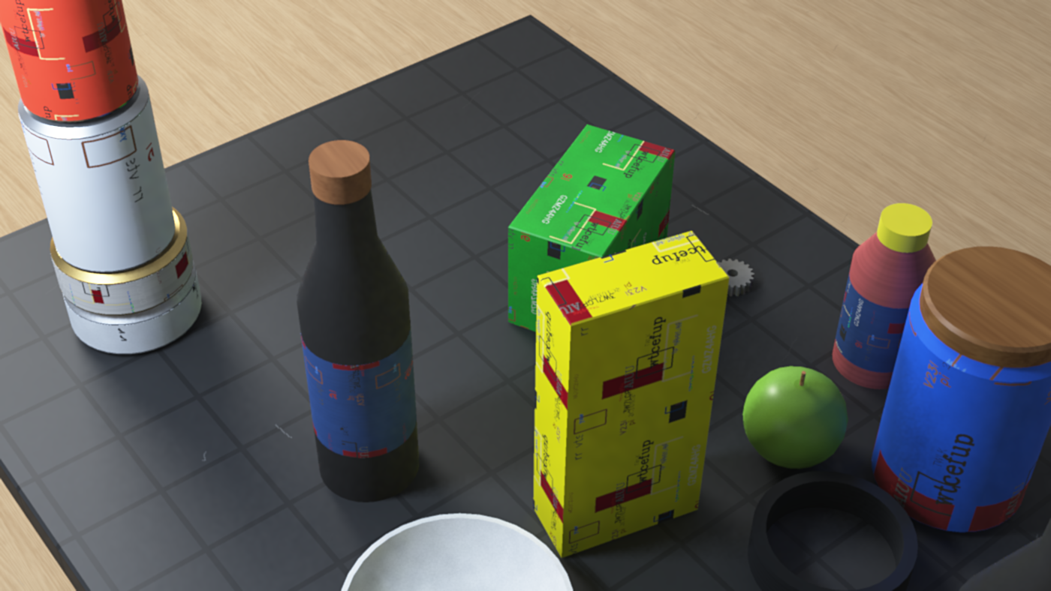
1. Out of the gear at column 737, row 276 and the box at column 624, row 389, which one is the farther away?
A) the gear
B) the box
A) the gear
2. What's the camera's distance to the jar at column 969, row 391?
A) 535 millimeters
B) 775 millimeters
B) 775 millimeters
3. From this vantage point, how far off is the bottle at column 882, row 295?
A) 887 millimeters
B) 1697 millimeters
A) 887 millimeters
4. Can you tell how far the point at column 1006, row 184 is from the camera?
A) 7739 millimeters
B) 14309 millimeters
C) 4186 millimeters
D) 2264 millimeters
D) 2264 millimeters
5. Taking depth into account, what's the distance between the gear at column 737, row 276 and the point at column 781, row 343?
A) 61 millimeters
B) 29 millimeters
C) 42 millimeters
A) 61 millimeters
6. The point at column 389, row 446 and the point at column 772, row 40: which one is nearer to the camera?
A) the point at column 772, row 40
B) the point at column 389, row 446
B) the point at column 389, row 446
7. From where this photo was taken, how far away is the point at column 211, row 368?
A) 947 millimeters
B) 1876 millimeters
A) 947 millimeters
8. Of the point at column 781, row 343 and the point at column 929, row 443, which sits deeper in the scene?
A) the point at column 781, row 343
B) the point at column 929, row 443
A) the point at column 781, row 343
